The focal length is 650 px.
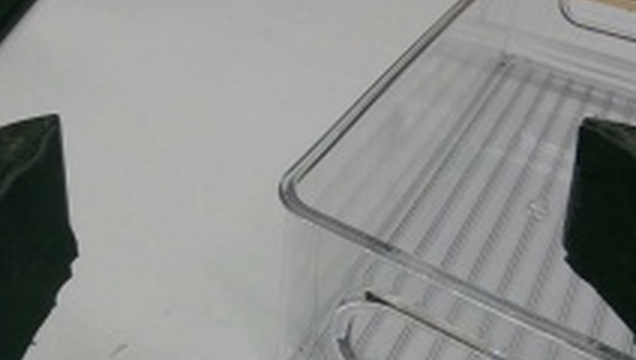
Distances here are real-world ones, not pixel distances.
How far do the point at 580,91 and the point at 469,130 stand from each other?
0.080 metres

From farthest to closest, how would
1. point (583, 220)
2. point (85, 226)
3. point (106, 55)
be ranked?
1. point (106, 55)
2. point (85, 226)
3. point (583, 220)

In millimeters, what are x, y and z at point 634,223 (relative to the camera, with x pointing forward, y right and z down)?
(89, 41, 5)

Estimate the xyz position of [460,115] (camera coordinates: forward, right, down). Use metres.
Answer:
(0.307, 0.065, -0.030)

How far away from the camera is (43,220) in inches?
3.28

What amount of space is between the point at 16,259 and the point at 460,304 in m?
0.087

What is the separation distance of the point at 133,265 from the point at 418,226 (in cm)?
10.5

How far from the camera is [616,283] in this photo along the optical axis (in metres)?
0.094

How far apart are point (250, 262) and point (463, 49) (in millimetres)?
118

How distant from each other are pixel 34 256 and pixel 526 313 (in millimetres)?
89

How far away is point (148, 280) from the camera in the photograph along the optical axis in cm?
21.9

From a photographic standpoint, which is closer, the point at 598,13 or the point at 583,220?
the point at 583,220

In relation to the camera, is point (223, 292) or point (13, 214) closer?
point (13, 214)

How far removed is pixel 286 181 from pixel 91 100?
0.182 meters

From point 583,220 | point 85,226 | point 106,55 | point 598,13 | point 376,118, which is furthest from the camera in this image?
point 598,13

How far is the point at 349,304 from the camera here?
15.0 cm

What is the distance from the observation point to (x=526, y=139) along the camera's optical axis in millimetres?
305

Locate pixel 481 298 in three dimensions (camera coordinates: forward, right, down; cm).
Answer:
(13.1, 3.1, 2.2)

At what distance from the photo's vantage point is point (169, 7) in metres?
0.380

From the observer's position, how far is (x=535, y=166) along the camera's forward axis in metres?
0.291

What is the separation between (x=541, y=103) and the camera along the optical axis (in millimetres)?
332

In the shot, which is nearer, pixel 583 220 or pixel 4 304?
pixel 4 304

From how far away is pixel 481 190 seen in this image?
0.273 metres
